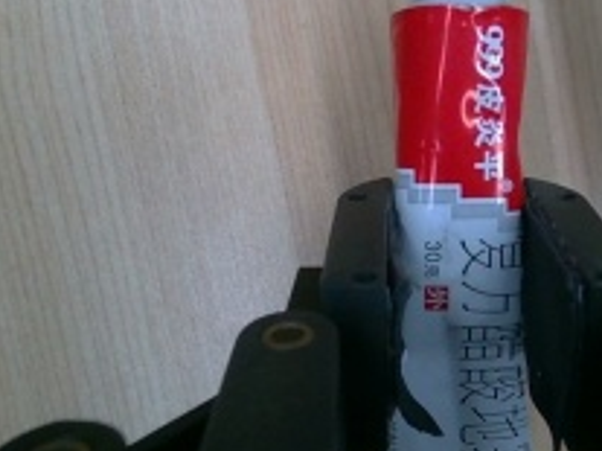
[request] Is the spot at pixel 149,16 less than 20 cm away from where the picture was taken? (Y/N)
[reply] Y
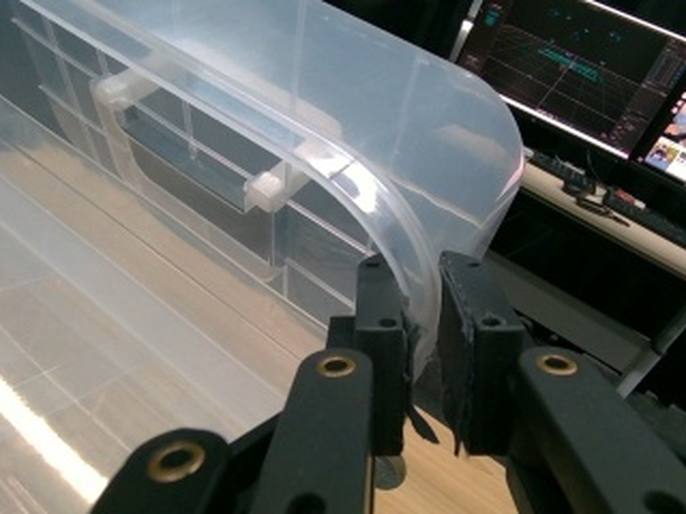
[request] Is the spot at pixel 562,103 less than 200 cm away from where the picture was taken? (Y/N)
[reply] Y
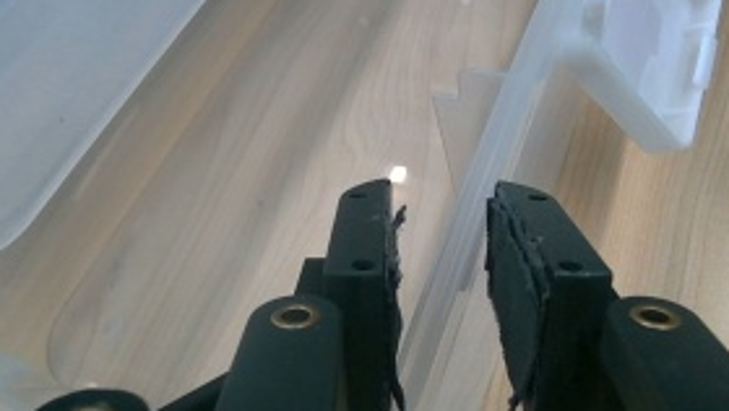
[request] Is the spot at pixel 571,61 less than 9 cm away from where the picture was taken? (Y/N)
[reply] N
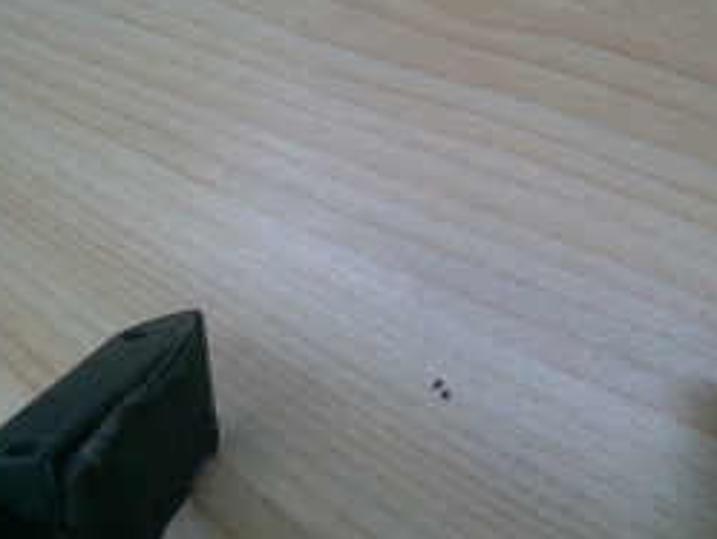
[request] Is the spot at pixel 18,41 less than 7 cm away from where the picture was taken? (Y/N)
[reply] N
